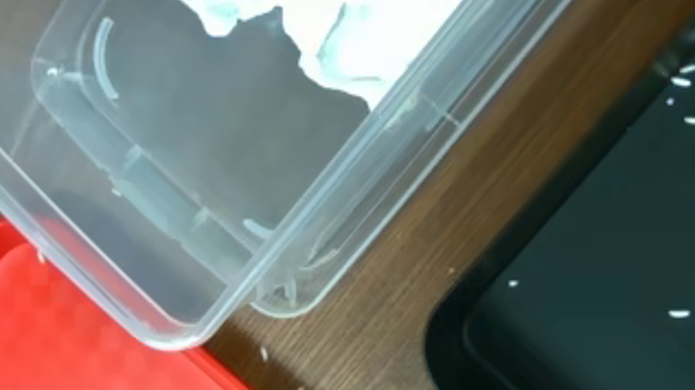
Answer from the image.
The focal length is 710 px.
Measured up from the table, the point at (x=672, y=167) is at 0.00 meters.
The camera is 0.30 meters above the table.
